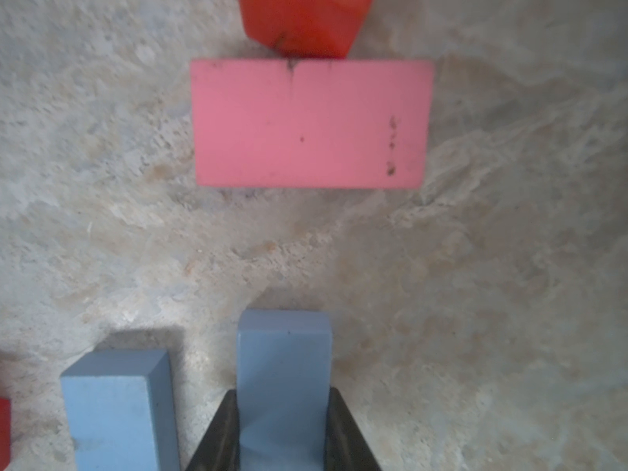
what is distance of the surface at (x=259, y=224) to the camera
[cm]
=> 8.8 cm
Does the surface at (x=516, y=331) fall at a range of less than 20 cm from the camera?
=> yes
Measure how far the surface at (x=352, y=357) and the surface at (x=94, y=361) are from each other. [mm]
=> 91 mm
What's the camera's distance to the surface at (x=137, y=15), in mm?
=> 75 mm
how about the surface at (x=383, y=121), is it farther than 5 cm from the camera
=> yes
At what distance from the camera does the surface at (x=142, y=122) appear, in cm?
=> 7.9 cm
